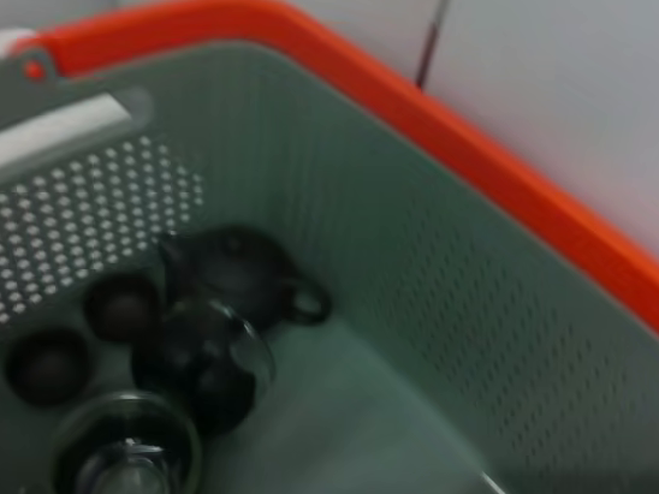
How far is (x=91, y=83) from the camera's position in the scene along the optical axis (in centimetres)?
35.3

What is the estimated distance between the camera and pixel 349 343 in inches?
18.24

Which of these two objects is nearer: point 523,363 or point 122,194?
point 523,363

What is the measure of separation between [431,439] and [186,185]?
20.9 centimetres

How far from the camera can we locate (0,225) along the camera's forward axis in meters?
0.370

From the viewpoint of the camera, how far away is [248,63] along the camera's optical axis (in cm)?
39.4

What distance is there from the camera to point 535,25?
305 millimetres

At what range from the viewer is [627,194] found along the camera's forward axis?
0.305 m

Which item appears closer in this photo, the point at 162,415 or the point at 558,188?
the point at 558,188

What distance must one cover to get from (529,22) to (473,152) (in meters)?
0.058

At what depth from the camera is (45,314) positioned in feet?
1.411

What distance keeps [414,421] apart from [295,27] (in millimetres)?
234

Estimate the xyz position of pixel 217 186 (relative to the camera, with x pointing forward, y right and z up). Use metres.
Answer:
(0.452, -0.070, 0.037)

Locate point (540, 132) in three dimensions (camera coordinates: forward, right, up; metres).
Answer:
(0.325, 0.094, 0.051)

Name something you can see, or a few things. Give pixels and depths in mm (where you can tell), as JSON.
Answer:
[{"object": "glass cup", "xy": [126, 472]}, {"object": "dark teapot", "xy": [235, 279], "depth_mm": 431}]

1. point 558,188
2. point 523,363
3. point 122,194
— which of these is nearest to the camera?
point 558,188

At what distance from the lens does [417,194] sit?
0.364 meters

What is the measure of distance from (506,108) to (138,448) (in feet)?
0.841
